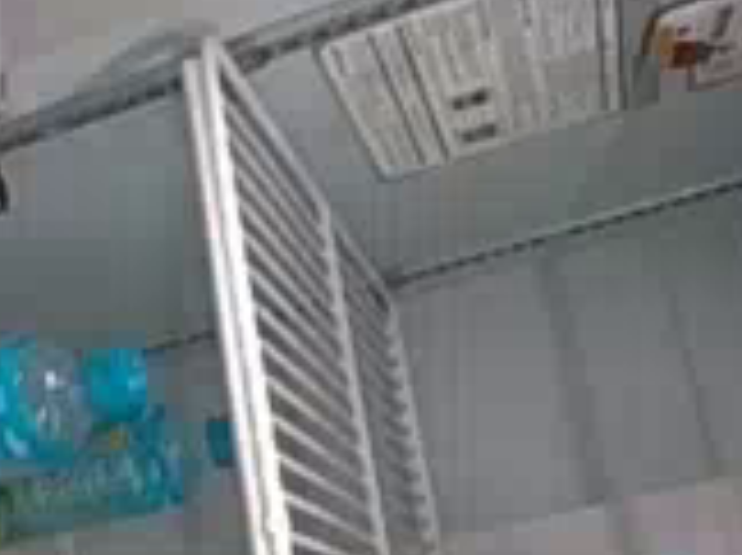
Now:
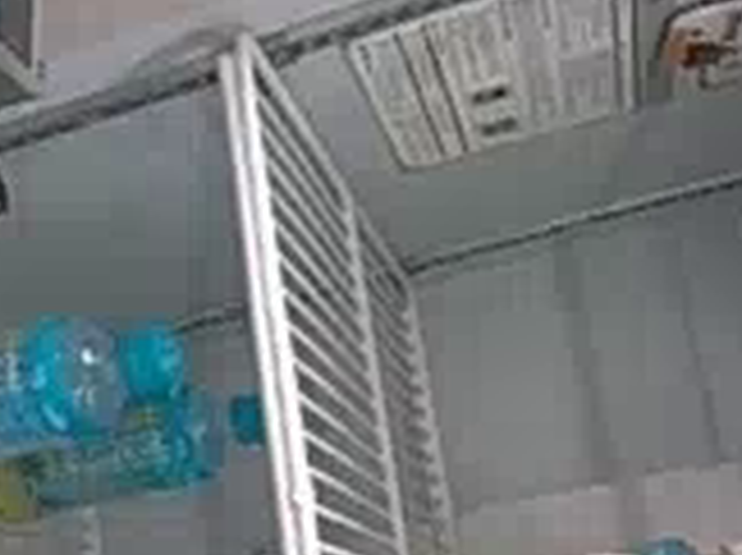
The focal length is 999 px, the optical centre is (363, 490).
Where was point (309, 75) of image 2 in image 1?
[279, 80]
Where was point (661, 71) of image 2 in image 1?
[647, 71]
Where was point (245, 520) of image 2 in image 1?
[219, 550]
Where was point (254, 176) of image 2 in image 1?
[221, 187]
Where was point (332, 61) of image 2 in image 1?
[303, 66]
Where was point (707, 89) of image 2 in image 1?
[695, 89]
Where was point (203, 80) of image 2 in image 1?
[169, 87]
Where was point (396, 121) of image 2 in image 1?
[373, 128]
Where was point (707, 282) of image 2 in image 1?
[698, 291]
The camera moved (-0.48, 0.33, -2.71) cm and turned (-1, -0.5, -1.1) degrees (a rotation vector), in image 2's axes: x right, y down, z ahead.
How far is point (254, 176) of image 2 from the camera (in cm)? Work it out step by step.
Same point in image 1: (221, 187)
Lens distortion: small
Without the rotation = (221, 187) rotated by (1, 0.5, 1.1) degrees = (235, 166)
Shift in x = 235 − 254 = -19 px
Pixels from centre = 235 − 363 = -128 px
Depth = (focal length × move right − pixels from centre × move ahead) ÷ shift = (999 × (-0.48) − (-128) × (-2.71)) ÷ (-19) = (-479.52 − 346.88) ÷ (-19) = -826.4 ÷ (-19) = 43.5 cm
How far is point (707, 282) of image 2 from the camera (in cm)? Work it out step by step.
Same point in image 1: (698, 291)
Lens distortion: small
Without the rotation = (698, 291) rotated by (1, 0.5, 1.1) degrees = (713, 279)
Shift in x = 713 − 707 = 6 px, too small to triangulate
Estimated depth ≈ 71.5 cm
